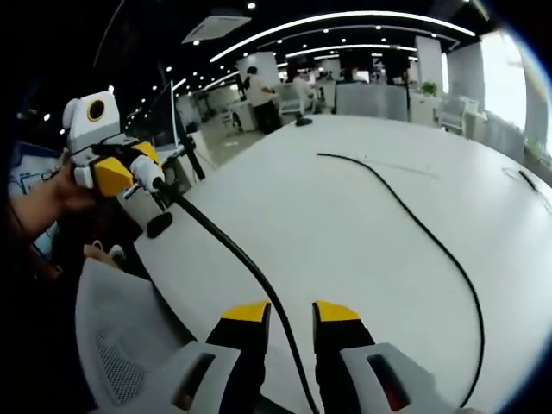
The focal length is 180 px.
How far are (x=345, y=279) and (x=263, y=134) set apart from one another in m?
3.774

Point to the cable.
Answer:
(250, 268)

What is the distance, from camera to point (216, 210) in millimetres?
449

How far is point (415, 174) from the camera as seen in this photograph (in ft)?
1.303

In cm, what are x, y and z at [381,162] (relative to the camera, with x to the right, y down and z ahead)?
(28.6, -15.4, 46.9)

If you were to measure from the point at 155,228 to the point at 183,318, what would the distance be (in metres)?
0.301

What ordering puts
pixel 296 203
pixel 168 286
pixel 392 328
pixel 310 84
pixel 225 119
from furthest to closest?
pixel 225 119, pixel 310 84, pixel 296 203, pixel 168 286, pixel 392 328

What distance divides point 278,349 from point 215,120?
19.436ft

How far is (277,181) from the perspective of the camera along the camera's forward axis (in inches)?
19.34

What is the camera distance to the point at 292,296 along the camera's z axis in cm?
24.4

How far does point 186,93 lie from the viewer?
4.177 metres

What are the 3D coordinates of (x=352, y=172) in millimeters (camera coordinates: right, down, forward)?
(180, -111, 452)

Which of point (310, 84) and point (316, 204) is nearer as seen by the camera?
point (316, 204)

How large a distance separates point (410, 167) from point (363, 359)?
1.763 feet

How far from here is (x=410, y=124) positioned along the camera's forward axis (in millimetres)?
734

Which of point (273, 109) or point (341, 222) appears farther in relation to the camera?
point (273, 109)

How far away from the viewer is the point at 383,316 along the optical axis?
18.9cm

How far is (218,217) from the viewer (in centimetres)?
42.3
